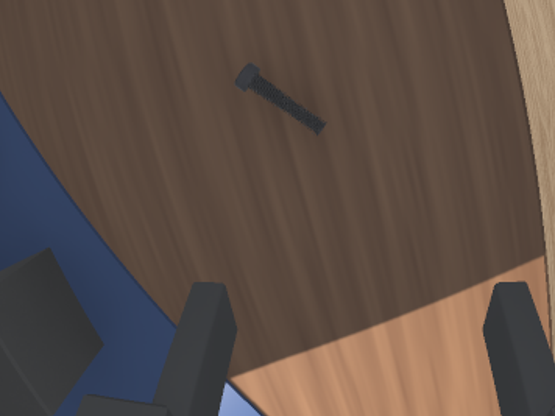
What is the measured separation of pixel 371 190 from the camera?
0.132 metres

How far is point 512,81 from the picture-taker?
119mm

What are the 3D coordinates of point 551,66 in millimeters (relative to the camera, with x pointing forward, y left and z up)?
(872, -599, 321)

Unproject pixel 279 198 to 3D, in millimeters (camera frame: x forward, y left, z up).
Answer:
(136, -1, 3)

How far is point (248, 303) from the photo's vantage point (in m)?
0.146

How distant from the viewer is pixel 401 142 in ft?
0.419

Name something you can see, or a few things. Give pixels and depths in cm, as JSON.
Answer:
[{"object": "bolt", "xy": [276, 97], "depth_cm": 12.3}, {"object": "block", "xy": [2, 348], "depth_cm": 10.9}]

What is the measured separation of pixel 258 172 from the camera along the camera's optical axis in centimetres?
13.4

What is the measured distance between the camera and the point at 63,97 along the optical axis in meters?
0.134

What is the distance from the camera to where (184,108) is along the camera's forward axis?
131 millimetres

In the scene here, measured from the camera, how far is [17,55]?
0.431ft
